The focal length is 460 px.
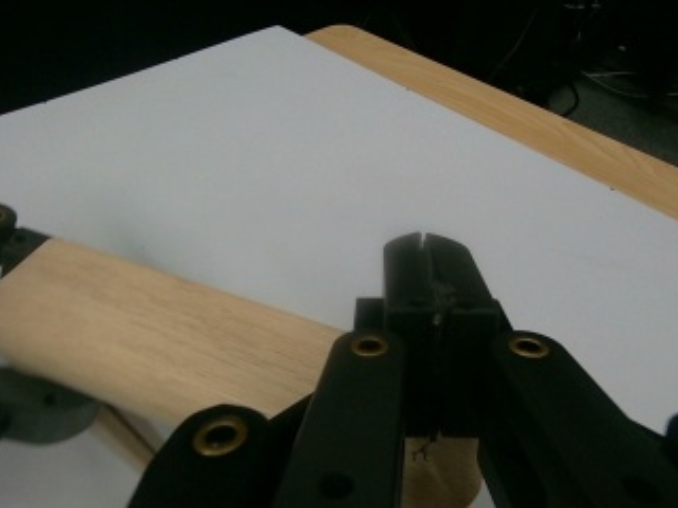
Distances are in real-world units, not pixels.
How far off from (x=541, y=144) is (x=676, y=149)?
1.278 metres

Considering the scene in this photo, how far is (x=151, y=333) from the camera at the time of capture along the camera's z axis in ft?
0.393

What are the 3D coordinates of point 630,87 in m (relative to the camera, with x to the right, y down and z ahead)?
(1.030, -0.589, 1.540)

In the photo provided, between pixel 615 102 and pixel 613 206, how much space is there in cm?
149.5

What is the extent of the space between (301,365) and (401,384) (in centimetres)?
3.6

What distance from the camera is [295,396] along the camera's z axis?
0.091 meters

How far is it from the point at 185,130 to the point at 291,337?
1.071 ft

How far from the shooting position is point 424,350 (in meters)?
0.080

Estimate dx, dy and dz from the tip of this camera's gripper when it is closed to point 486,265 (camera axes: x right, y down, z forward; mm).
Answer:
(71, -2, 160)

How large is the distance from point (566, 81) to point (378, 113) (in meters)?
1.454

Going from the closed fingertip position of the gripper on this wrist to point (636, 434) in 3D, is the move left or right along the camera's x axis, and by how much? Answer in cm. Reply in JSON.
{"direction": "right", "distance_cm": 1.7}

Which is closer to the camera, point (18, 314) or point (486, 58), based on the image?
point (18, 314)

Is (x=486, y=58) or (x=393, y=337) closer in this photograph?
(x=393, y=337)

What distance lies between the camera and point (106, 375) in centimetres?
11.2

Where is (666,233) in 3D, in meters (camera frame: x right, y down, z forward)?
(0.214, -0.013, 0.283)

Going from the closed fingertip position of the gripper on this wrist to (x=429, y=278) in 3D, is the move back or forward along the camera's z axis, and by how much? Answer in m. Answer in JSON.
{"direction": "back", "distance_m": 0.022}

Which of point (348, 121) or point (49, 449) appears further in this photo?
point (348, 121)

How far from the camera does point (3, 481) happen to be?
0.202m

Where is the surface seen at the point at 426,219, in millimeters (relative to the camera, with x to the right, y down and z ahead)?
(59, -23, 301)

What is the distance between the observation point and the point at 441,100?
0.439m

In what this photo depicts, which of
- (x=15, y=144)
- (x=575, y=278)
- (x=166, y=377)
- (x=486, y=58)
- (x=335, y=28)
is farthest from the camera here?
(x=486, y=58)

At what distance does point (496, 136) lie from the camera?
363mm

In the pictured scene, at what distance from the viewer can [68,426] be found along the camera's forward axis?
122 mm

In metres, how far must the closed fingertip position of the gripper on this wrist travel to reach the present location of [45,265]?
0.100

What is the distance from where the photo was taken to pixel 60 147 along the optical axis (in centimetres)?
37.1

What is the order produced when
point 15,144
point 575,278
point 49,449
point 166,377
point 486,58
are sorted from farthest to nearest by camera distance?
1. point 486,58
2. point 15,144
3. point 575,278
4. point 49,449
5. point 166,377

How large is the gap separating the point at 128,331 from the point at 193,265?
0.546 ft
